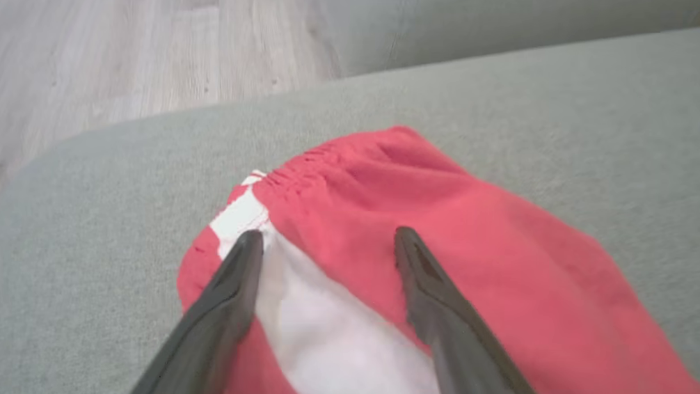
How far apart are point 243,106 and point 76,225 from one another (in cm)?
14.9

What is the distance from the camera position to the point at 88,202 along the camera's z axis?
22.0 centimetres

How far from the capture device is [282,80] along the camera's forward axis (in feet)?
2.577

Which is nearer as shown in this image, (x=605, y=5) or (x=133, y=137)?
(x=133, y=137)

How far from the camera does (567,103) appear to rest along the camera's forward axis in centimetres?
25.0

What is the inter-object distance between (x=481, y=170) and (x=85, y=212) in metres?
0.262

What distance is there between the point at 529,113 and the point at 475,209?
161 mm

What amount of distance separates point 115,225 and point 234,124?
11.1 cm

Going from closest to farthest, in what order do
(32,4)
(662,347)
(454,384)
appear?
(454,384)
(662,347)
(32,4)

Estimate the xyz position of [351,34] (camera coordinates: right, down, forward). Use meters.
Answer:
(0.001, -0.243, 0.517)

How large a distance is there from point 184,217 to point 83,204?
81 mm

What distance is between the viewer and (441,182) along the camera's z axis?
0.119 meters

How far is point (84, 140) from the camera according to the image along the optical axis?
0.264 metres

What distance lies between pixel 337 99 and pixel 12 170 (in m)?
0.822

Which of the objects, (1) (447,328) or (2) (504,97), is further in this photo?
(2) (504,97)

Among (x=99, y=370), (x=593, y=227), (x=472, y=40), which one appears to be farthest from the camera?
(x=472, y=40)

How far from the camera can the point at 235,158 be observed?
9.28 inches

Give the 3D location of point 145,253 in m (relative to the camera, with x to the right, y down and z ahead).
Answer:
(-0.124, 0.034, 0.196)

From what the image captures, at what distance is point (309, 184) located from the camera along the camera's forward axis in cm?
11.1

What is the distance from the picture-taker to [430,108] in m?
0.253

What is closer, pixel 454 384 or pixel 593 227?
pixel 454 384

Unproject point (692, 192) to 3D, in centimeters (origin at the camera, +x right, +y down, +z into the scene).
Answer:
(20.1, -0.3, 20.4)

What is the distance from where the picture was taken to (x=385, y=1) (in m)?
0.434
